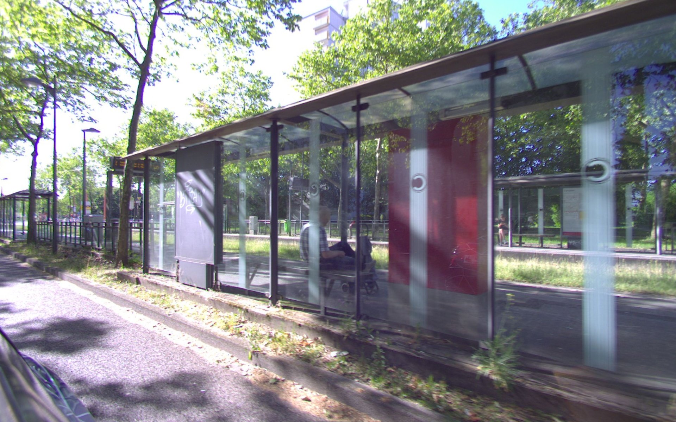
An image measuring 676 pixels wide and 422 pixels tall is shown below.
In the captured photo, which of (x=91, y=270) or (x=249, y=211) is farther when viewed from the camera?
(x=91, y=270)

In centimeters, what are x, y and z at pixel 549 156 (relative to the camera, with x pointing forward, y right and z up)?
(3461, 2133, 509)

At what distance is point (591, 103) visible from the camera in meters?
2.30

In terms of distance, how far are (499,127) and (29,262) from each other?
45.3ft

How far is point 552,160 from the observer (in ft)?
111

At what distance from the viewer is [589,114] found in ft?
7.54

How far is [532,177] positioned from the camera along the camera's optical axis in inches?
1228

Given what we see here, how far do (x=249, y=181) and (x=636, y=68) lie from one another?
4165 mm

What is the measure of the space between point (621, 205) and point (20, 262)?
15.8 meters

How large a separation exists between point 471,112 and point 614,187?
1171 millimetres

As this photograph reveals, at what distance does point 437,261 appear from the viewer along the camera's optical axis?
32.0ft

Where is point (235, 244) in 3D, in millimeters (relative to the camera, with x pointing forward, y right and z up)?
(4782, -1324, -459)

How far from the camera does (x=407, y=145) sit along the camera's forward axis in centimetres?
342

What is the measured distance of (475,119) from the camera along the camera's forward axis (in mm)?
2993

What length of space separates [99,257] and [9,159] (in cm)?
3598

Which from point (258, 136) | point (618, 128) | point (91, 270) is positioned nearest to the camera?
point (618, 128)

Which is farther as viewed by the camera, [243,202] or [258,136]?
[258,136]

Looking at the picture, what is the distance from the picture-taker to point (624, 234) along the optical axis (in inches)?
86.7

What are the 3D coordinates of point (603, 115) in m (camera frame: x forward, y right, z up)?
(2.29, 1.77, 0.60)

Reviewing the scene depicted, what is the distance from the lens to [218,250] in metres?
5.26

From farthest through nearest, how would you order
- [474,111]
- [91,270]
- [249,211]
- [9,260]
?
[9,260] > [91,270] > [249,211] > [474,111]

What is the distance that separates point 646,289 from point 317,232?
6.48 metres

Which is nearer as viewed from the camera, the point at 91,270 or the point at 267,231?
the point at 267,231
